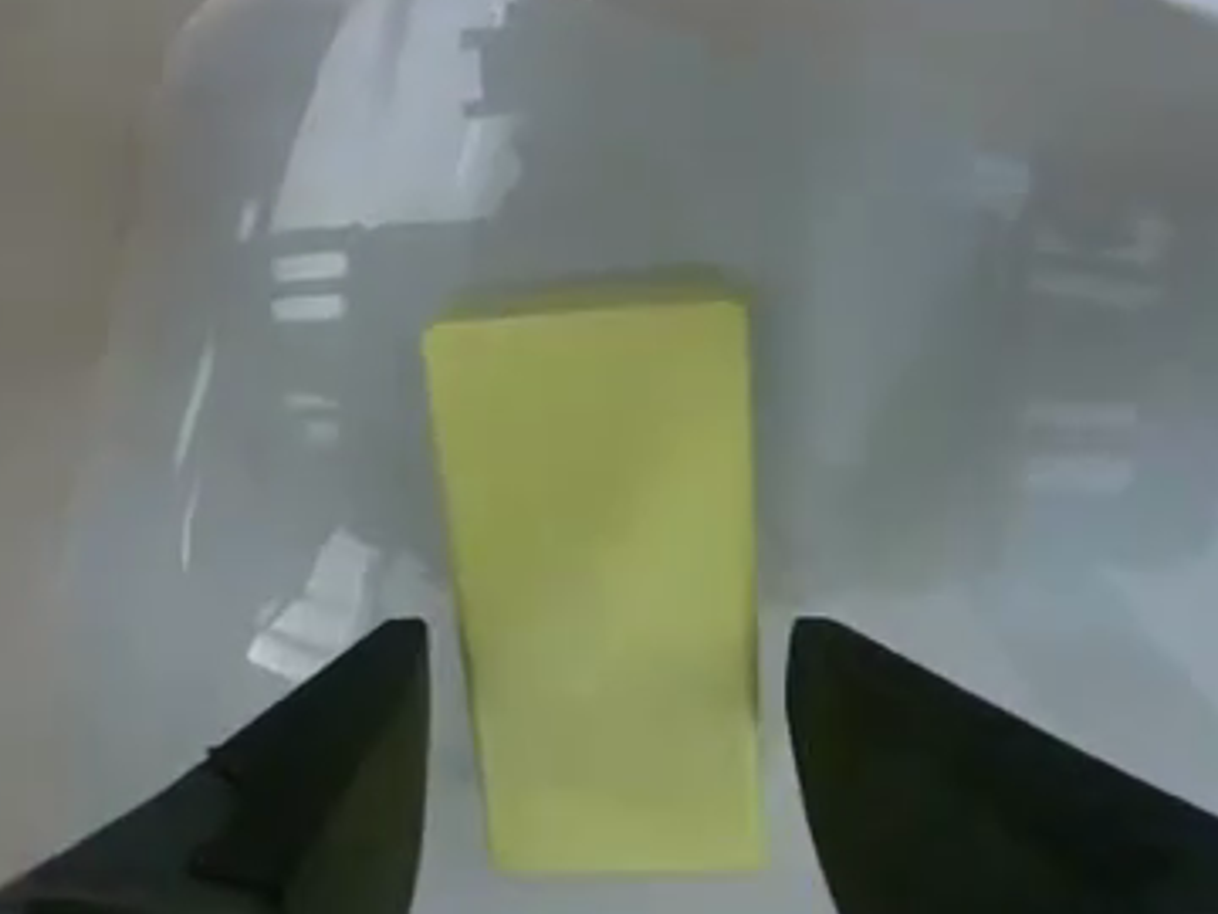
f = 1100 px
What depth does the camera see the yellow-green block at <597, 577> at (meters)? Around 0.099 m.
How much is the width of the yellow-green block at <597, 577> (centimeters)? Approximately 2.7 cm.
